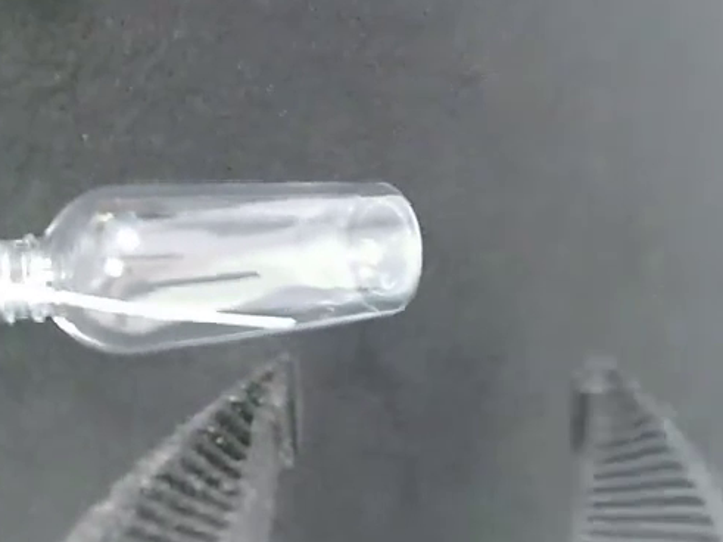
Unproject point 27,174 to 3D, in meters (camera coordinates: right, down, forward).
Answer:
(-0.089, -0.026, 0.181)

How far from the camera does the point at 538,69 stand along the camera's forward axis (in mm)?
298

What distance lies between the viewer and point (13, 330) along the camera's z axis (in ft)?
0.57

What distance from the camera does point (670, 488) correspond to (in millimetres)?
92

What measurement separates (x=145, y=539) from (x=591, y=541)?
58 mm

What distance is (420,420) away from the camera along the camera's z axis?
9.34 inches

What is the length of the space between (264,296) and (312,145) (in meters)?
0.07

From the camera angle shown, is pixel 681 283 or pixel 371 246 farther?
pixel 681 283

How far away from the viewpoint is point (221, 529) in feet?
0.30

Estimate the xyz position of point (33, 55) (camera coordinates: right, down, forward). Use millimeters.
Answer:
(-89, -59, 186)

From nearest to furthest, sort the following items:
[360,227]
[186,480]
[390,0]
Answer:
1. [186,480]
2. [360,227]
3. [390,0]

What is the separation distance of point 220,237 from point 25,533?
8.9 centimetres

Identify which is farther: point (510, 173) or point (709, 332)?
point (709, 332)

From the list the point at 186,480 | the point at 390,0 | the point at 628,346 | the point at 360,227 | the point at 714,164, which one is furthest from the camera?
the point at 714,164

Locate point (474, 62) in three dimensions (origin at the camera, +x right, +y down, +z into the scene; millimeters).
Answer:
(47, -85, 277)

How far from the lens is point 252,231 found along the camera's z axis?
18.7 centimetres

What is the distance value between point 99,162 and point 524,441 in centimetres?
18.4

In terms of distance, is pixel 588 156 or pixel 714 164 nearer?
pixel 588 156

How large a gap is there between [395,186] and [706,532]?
177 mm

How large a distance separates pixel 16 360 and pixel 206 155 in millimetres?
80

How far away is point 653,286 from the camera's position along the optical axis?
1.054 feet

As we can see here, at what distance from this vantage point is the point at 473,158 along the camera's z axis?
26.8 centimetres

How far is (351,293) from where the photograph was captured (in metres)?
0.21
